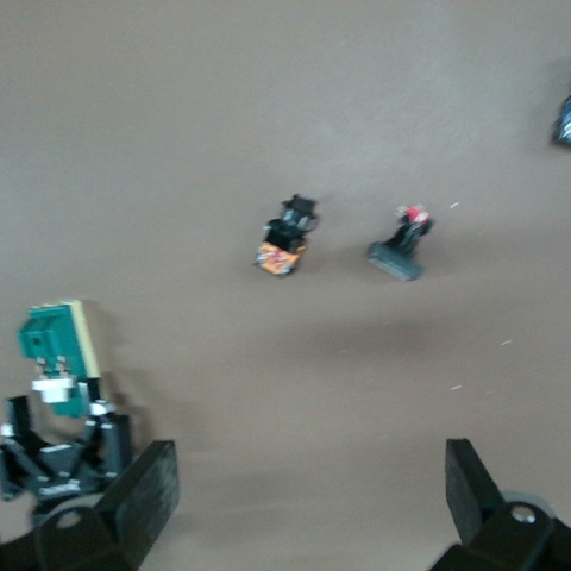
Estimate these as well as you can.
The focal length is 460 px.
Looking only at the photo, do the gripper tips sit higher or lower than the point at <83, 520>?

higher

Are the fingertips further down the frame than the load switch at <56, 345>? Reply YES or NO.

YES

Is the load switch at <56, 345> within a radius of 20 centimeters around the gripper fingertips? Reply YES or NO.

NO

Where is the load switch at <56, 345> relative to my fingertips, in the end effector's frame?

27.2 centimeters left; 3.2 centimeters down; 29.3 centimeters forward

